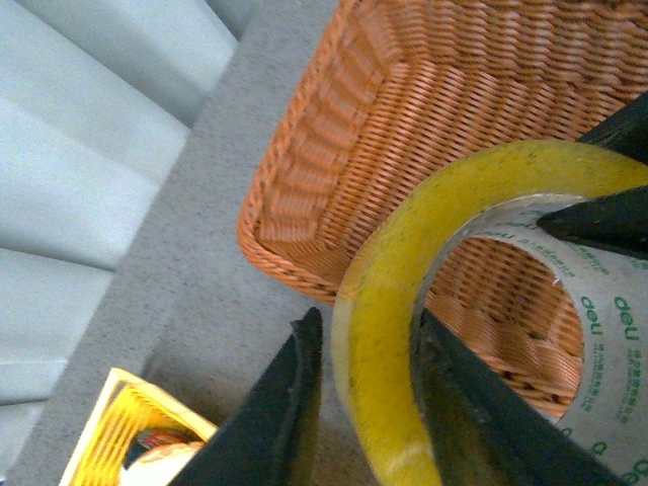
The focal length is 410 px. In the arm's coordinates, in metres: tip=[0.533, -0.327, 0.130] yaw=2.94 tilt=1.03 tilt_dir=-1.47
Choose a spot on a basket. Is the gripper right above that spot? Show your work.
Basket: pixel (303, 133)
Going straight down, the gripper lands at: (364, 322)
Offset right in the picture ≈ -0.081 m
Offset up in the picture ≈ 0.175 m
Picture right, in the arm's axes = (cos(yaw), sin(yaw)) = (cos(2.94), sin(2.94)) = (-0.980, 0.200)
Picture up, in the arm's axes = (-sin(yaw), cos(yaw)) = (-0.200, -0.980)
Move = offset right * picture right + offset up * picture up = -0.081 * (-0.980, 0.200) + 0.175 * (-0.200, -0.980) = (0.044, -0.188) m
Target = tip + move = (0.533, -0.327) + (0.044, -0.188) = (0.577, -0.515) m
Distance to move = sqrt(0.044^2 + (-0.188)^2) = 0.193 m
Lined up (within 0.02 m)? 0.193 >= 0.02, so no
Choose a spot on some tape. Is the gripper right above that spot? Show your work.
Tape: pixel (381, 404)
Going straight down, the gripper lands at: (364, 322)
Offset right in the picture ≈ 0.005 m
Offset up in the picture ≈ -0.019 m
Picture right, in the arm's axes = (cos(yaw), sin(yaw)) = (cos(2.94), sin(2.94)) = (-0.980, 0.200)
Picture up, in the arm's axes = (-sin(yaw), cos(yaw)) = (-0.200, -0.980)
Move = offset right * picture right + offset up * picture up = 0.005 * (-0.980, 0.200) + (-0.019) * (-0.200, -0.980) = (-0.001, 0.020) m
Target = tip + move = (0.533, -0.327) + (-0.001, 0.020) = (0.532, -0.307) m
Distance to move = sqrt((-0.001)^2 + 0.020^2) = 0.02002 m
Lined up (within 0.02 m)? 0.02002 >= 0.02, so no
